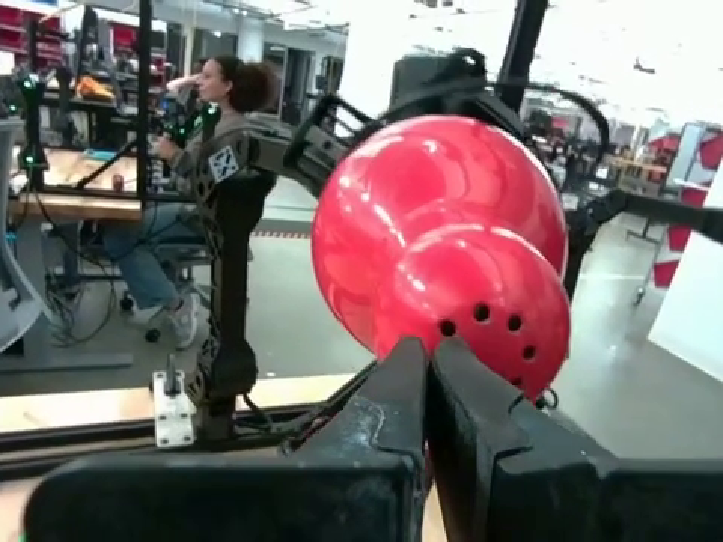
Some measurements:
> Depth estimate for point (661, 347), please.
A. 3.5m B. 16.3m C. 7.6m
A
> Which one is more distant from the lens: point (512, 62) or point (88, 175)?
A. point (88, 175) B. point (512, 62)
A
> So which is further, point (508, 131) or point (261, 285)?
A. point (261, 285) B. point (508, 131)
A
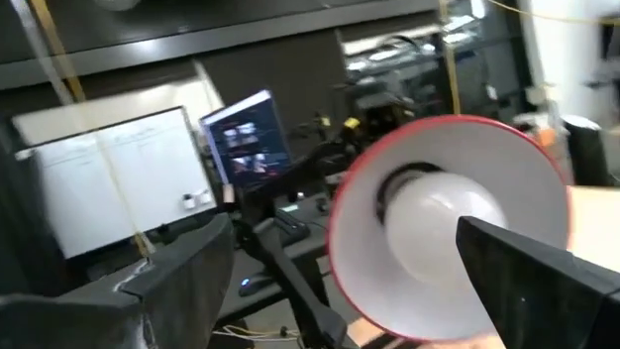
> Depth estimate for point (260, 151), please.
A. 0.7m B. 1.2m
B
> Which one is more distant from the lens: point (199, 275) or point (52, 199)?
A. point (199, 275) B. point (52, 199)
B
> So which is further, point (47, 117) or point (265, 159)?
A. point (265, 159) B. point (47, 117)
B
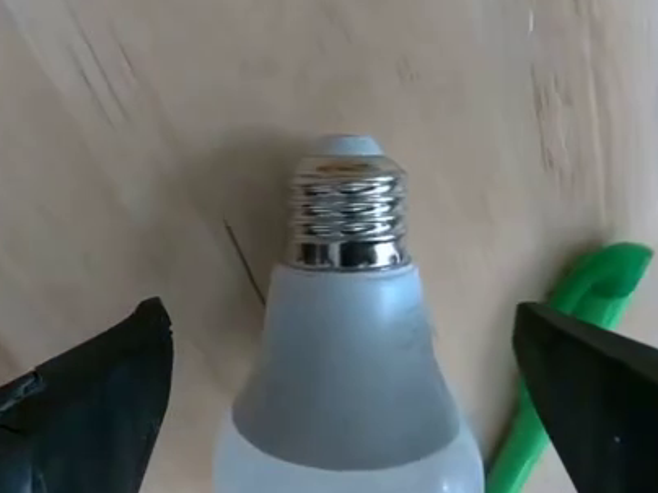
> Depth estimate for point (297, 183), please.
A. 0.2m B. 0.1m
B
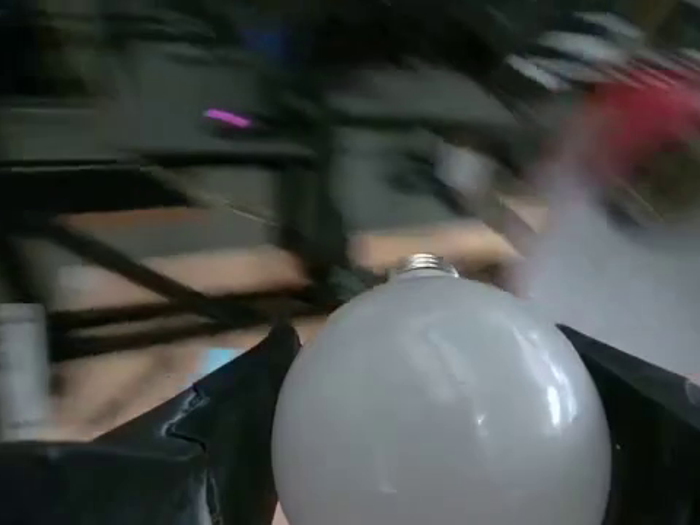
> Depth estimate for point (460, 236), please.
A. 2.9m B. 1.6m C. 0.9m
C
